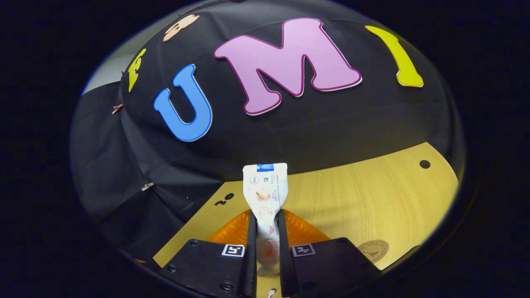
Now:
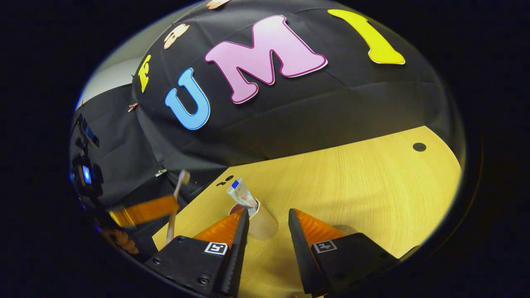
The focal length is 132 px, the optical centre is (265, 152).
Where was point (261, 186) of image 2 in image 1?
hidden
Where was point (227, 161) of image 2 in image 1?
[223, 176]
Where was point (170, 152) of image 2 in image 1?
[157, 164]
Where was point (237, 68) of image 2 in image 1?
[258, 70]
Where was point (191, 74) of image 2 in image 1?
[191, 72]
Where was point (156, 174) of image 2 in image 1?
[142, 187]
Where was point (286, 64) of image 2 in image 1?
[319, 75]
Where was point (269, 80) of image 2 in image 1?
[296, 91]
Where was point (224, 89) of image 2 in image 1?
[235, 95]
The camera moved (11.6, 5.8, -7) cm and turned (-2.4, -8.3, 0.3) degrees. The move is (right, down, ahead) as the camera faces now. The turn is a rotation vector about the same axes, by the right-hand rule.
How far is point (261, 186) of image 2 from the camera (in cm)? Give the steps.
Same point in image 1: hidden, so can't triangulate
Estimated depth ≈ 48.1 cm
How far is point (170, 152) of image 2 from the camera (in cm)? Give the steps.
Same point in image 1: (157, 164)
Lens distortion: too large to triangulate
Estimated depth ≈ 81.0 cm
